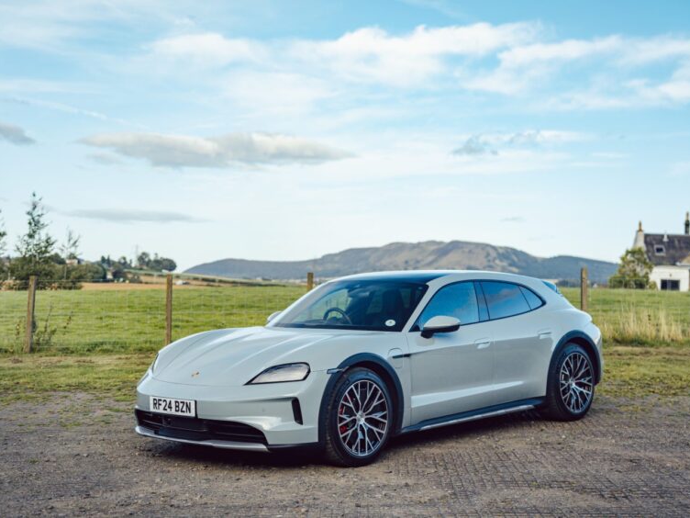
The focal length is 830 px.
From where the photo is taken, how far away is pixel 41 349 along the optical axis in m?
16.4

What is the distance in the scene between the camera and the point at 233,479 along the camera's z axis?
6008mm

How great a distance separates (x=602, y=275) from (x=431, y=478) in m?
61.2

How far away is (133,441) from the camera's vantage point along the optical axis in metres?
7.45

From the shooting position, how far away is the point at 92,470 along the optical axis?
6.28 meters

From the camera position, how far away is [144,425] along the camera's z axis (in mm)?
6735

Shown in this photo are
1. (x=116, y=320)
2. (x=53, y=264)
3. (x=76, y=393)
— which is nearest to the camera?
(x=76, y=393)

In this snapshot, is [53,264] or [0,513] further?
[53,264]

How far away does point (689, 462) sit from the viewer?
653 centimetres

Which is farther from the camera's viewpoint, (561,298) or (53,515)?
(561,298)

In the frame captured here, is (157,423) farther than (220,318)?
No

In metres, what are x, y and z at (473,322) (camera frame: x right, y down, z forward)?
(1.19, 0.59, 7.66)

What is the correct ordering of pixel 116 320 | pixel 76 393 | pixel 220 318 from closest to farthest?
pixel 76 393, pixel 116 320, pixel 220 318

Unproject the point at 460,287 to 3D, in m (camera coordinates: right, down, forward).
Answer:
(1.08, 0.27, 7.76)

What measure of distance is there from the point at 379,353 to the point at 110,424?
322 centimetres

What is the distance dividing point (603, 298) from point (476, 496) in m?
23.0

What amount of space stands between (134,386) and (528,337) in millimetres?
5903

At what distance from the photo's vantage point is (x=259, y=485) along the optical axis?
5829 mm

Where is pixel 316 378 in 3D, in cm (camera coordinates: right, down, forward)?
(-22, 89, 621)

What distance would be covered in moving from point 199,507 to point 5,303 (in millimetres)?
15066

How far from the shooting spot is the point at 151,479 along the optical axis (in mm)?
5997

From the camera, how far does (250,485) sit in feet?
19.1

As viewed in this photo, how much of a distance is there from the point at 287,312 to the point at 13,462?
2.72 metres
